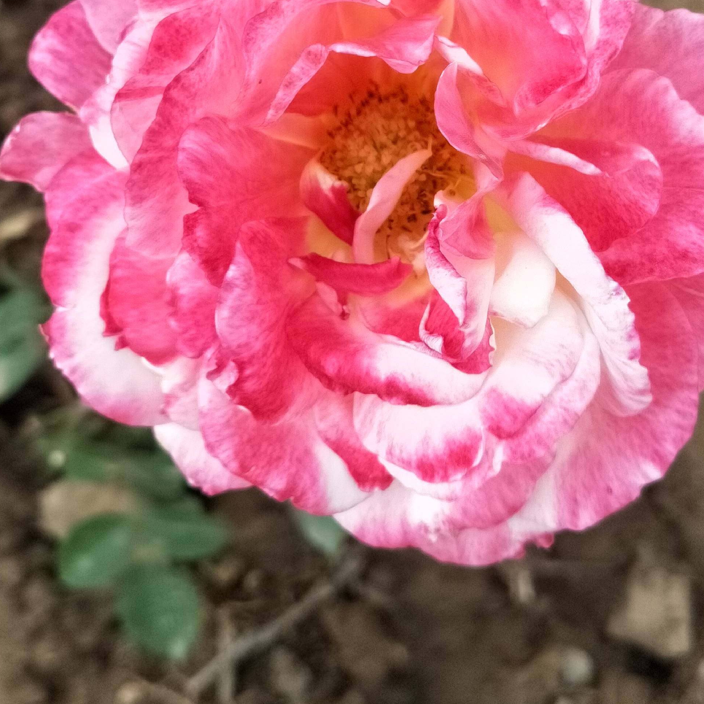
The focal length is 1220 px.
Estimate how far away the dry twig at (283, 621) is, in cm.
37.2
